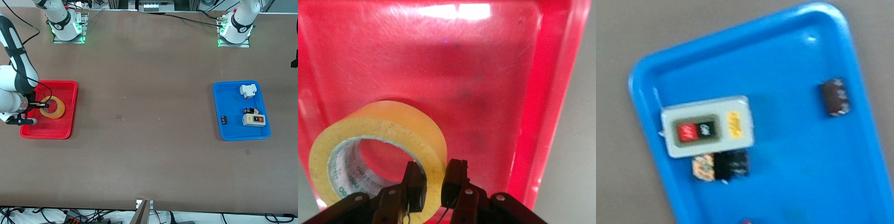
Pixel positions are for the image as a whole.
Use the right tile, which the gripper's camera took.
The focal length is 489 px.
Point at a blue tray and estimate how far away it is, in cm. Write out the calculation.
Location: (850, 190)
Endpoints: (666, 192), (874, 123)
Size in pixels = √((874 - 666)² + (192 - 123)²) = 219 px
Actual size ≈ 26.5 cm
Depth = focal length · actual size / size in pixels = 489 · 26.5 / 219 = 59.2 cm
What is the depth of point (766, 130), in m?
0.611
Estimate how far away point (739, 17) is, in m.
0.582
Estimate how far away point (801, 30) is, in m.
0.584
